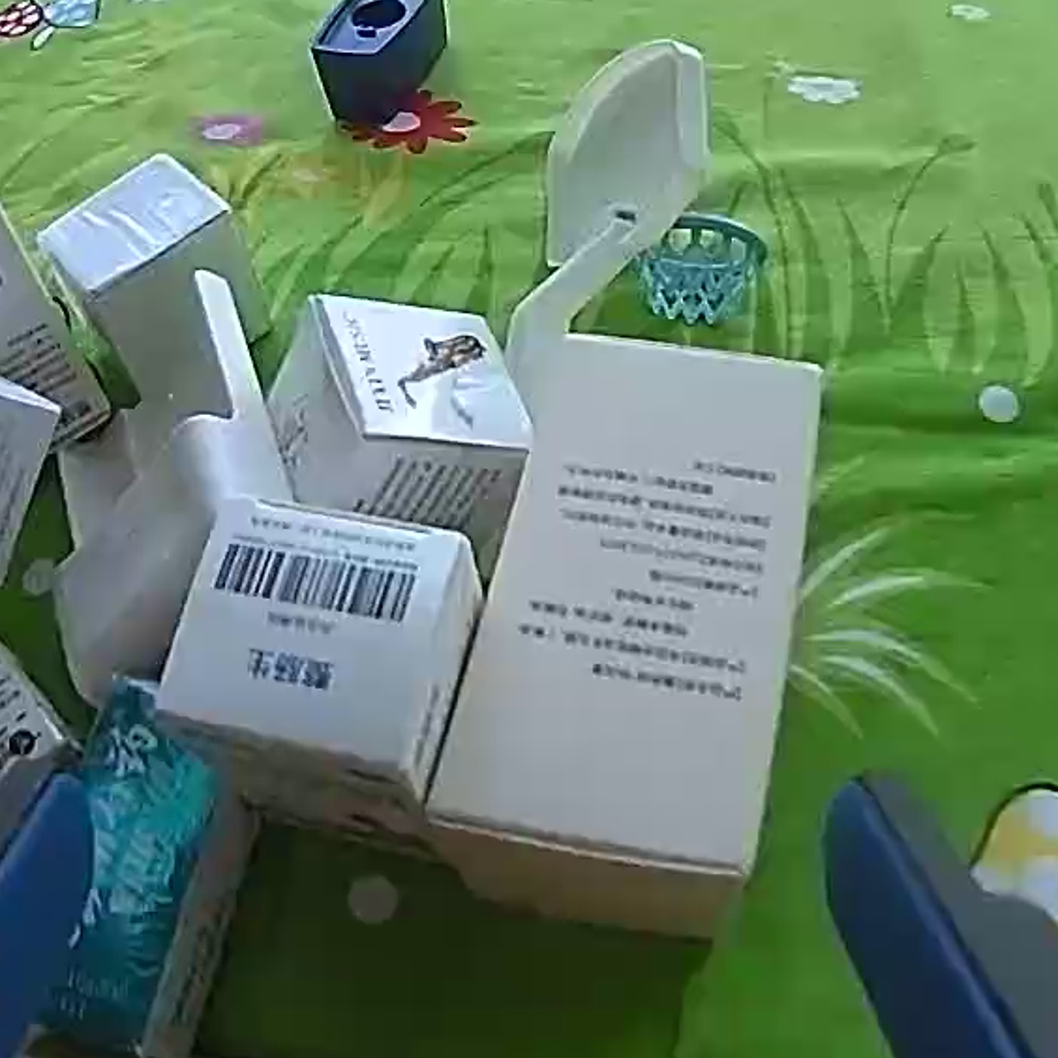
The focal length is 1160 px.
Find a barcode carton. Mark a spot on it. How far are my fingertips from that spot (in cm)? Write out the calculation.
Where the fingertips would meet: pixel (471, 782), depth ~ 12.9 cm
Barcode carton: pixel (323, 631), depth ~ 16.8 cm
Forward = object depth - fingertip depth = 16.8 - 12.9 = 3.9 cm
Right of the fingertips ~ -2.1 cm
Down from the fingertips ~ -1.2 cm
Straight-line distance = sqrt(forward**2 + right**2 + down**2) = sqrt(3.9**2 + (-2.1)**2 + (-1.2)**2) = 4.6 cm
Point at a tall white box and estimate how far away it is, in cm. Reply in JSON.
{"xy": [396, 411], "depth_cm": 21.4}
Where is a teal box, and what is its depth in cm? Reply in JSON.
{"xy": [166, 826], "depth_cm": 19.9}
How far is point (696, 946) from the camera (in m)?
0.200
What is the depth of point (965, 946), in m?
0.083
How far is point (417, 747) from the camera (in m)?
0.162
